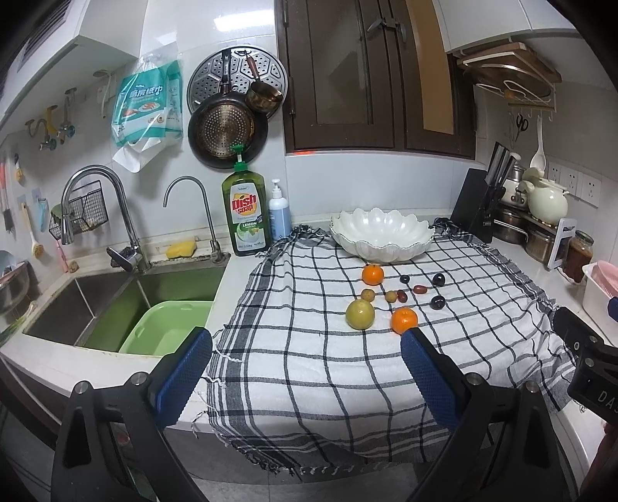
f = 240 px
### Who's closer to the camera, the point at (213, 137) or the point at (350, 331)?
Checking the point at (213, 137) against the point at (350, 331), the one with less depth is the point at (350, 331).

